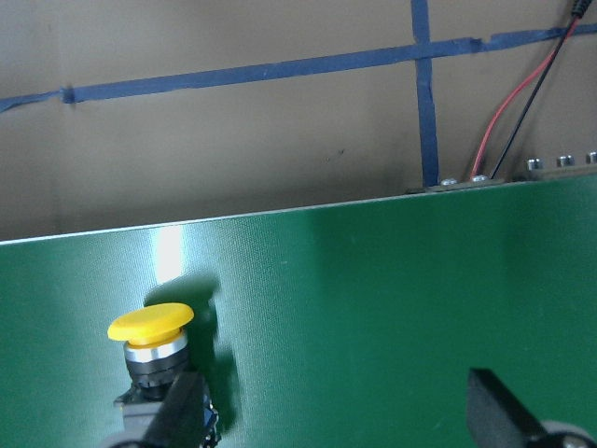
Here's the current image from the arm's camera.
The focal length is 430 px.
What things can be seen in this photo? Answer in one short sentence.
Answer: A yellow-topped push button on a green panel, blue tape on a brown surface, red and black wires, and dark gripper parts at the bottom edge.
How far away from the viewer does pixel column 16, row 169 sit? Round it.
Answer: 30 centimetres.
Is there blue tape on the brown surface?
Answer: Yes, there is.
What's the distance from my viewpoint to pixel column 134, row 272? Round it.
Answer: 23 centimetres.
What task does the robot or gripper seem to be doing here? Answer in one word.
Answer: Grasping
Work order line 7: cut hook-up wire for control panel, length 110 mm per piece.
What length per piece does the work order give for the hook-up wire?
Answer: 110 mm
